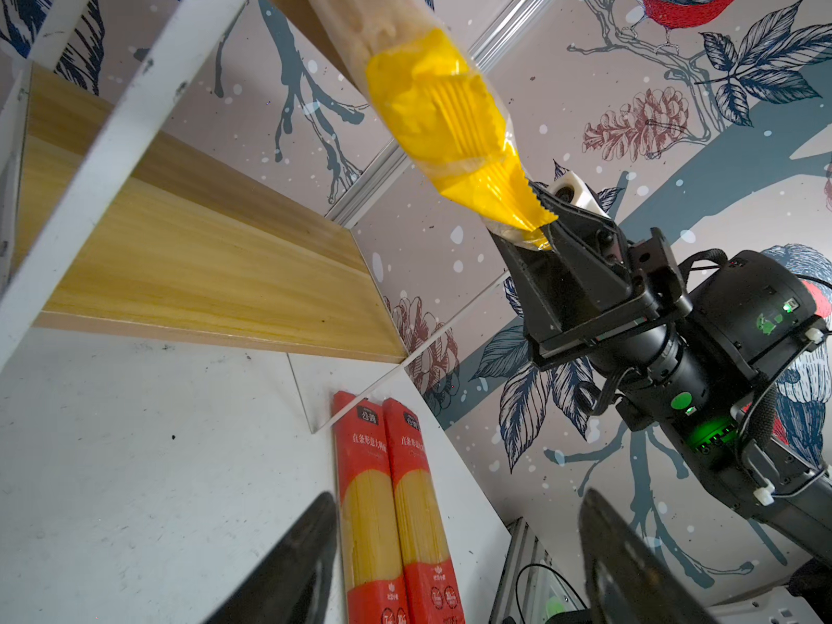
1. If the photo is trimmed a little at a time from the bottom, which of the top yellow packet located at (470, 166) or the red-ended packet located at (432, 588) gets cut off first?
The red-ended packet
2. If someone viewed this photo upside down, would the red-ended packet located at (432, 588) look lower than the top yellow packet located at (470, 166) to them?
No
